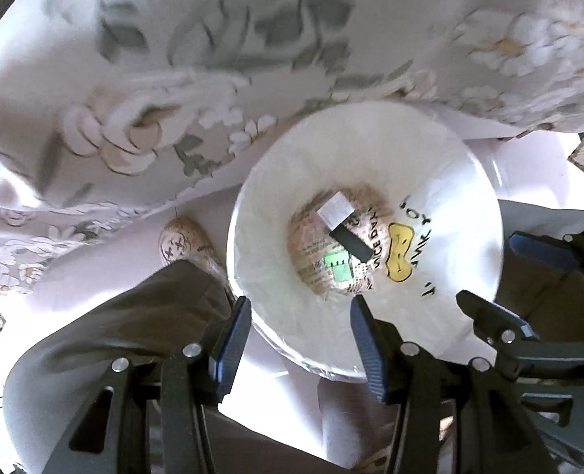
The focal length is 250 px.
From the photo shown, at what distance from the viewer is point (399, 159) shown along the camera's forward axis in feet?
0.866

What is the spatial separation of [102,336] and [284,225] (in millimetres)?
292

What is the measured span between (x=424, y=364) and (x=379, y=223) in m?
0.394

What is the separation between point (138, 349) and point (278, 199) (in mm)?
208

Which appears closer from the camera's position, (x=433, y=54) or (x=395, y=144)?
(x=433, y=54)

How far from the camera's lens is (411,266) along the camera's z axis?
0.340 m

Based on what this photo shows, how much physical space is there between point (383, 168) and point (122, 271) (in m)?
0.578

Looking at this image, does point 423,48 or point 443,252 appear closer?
point 423,48

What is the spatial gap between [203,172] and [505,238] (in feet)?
1.088

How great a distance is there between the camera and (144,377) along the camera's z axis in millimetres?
65

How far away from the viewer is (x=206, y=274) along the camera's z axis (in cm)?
39.7

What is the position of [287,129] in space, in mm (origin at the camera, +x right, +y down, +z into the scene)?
(-4, -91, 198)

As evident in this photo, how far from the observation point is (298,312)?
25.3cm

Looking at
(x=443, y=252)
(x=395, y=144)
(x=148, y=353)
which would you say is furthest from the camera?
(x=443, y=252)

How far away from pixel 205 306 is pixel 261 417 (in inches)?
13.82

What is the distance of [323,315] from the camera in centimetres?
27.2

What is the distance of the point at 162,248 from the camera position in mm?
450

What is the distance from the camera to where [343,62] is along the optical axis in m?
0.079

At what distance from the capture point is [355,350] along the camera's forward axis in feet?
0.687

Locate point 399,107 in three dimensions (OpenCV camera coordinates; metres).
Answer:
(0.093, -0.114, 0.184)

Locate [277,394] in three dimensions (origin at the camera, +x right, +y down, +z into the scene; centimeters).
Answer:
(-3.4, 34.3, 46.8)

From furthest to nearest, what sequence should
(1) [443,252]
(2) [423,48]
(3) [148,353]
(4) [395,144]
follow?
(1) [443,252]
(4) [395,144]
(3) [148,353]
(2) [423,48]
